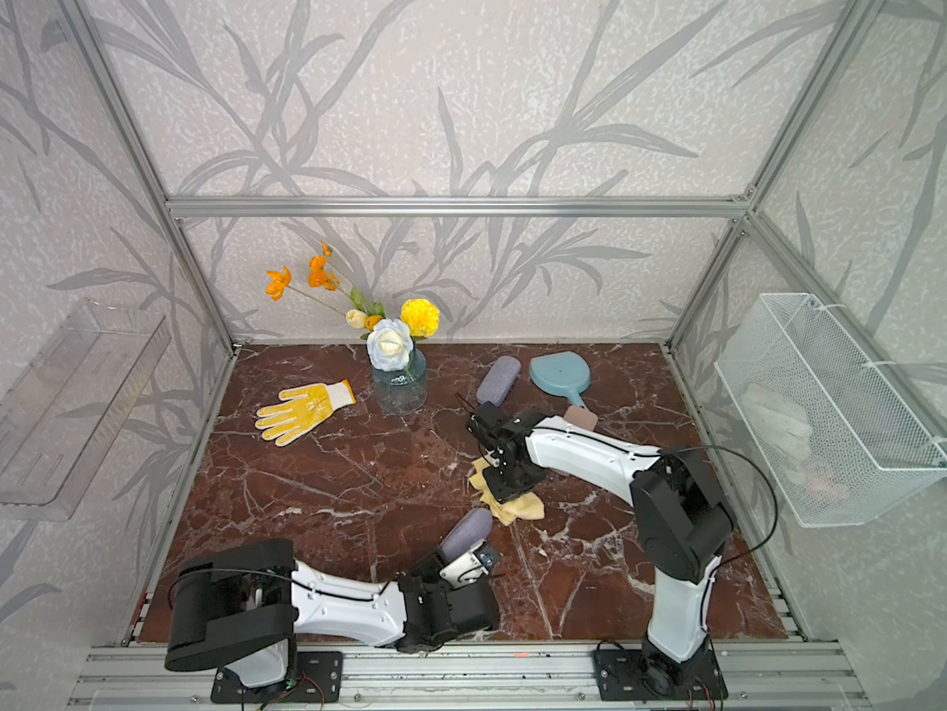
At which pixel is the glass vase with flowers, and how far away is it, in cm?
(397, 360), 78.0 cm
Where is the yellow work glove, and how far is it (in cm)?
(300, 408), 109.5 cm
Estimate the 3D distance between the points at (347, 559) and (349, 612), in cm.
39.0
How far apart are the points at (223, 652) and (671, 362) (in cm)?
118.2
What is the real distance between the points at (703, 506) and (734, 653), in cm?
46.0
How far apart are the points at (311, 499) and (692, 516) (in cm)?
69.9
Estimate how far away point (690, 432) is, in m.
1.060
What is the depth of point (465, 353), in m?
1.215
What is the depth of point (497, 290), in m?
1.163
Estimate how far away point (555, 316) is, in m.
1.224
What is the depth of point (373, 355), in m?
0.770
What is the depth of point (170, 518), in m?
0.980
